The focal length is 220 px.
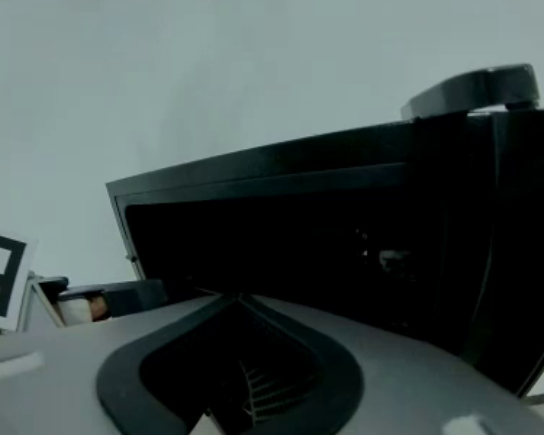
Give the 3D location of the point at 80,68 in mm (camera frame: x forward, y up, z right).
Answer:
(555, 587, -753)

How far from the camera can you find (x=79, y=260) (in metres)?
0.64

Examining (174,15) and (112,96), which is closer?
(174,15)

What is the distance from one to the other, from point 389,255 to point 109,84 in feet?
3.61

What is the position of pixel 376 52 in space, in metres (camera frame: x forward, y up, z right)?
(0.356, 0.322, 0.221)

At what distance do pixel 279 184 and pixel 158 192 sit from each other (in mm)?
129

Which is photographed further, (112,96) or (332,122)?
(112,96)

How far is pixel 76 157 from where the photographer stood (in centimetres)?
60.6

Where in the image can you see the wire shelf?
(269, 389)

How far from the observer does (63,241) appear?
58.5 centimetres

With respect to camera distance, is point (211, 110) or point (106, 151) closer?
point (211, 110)

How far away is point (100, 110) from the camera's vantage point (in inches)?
26.07

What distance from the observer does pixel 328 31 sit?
37.3cm

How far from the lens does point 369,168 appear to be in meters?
0.12

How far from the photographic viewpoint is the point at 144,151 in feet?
2.44

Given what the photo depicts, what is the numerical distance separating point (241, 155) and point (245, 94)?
44.8 cm

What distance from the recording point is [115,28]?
57.0cm

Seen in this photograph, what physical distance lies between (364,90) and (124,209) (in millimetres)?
485
